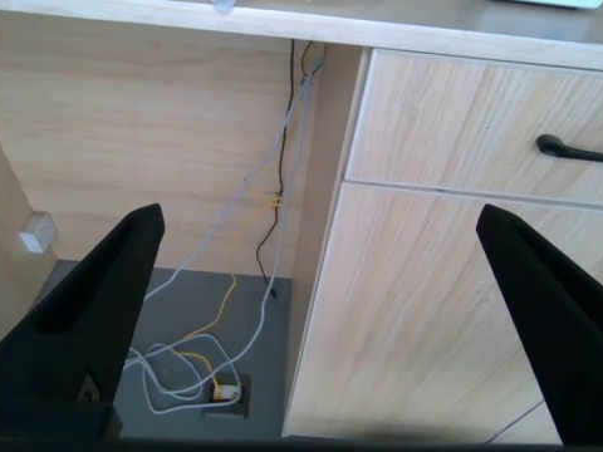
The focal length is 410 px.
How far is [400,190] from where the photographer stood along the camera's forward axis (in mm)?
398

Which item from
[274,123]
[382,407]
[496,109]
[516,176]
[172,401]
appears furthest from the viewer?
[172,401]

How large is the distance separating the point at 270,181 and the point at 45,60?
518 mm

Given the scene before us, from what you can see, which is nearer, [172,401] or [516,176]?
[516,176]

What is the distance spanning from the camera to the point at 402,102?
334 millimetres

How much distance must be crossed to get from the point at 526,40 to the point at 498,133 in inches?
2.95

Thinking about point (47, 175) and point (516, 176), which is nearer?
point (516, 176)

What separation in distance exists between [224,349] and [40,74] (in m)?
0.758

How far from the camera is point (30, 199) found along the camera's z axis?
3.641 feet

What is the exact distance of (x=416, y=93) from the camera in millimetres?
329

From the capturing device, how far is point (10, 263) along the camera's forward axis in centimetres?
105.3

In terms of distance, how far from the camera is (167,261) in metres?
1.257

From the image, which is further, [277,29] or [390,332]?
[390,332]

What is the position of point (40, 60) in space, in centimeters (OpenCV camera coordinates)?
(-51.5, -32.7, 84.4)

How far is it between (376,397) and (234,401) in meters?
0.439

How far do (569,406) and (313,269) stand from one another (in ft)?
1.554

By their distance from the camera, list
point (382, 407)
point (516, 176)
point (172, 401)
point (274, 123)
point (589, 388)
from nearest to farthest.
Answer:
1. point (589, 388)
2. point (516, 176)
3. point (382, 407)
4. point (274, 123)
5. point (172, 401)

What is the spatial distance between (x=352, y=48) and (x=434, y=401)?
612 millimetres

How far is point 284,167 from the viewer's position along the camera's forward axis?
982mm

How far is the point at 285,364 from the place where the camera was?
3.622 ft

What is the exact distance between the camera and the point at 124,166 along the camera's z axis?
3.336ft

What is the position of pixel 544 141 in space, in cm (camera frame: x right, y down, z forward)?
(19.5, -6.8, 34.7)

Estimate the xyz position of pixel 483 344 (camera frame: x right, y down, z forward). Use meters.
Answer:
(0.251, 0.165, 0.592)
